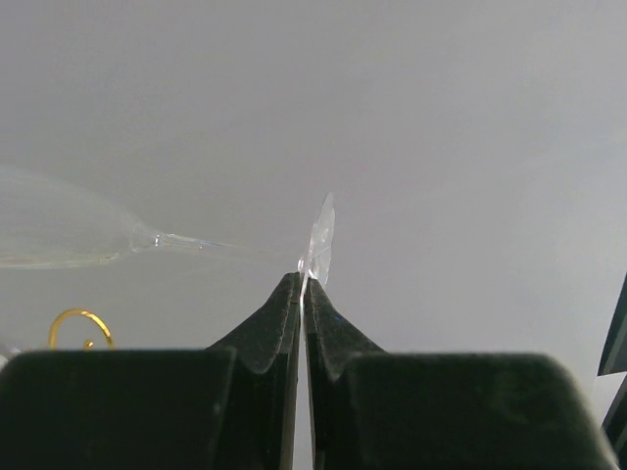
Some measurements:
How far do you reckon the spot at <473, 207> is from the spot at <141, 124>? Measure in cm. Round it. about 43 cm
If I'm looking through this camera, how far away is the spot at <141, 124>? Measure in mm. about 400 mm
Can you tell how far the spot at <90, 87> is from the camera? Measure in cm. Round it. about 37 cm
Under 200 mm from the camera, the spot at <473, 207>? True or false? false
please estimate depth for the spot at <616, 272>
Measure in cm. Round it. about 66 cm
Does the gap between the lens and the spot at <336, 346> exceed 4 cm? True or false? true
